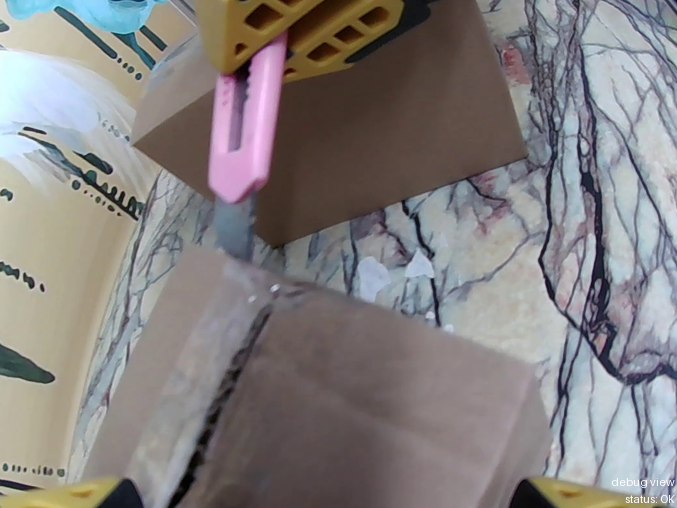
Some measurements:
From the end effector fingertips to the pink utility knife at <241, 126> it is 115 mm.
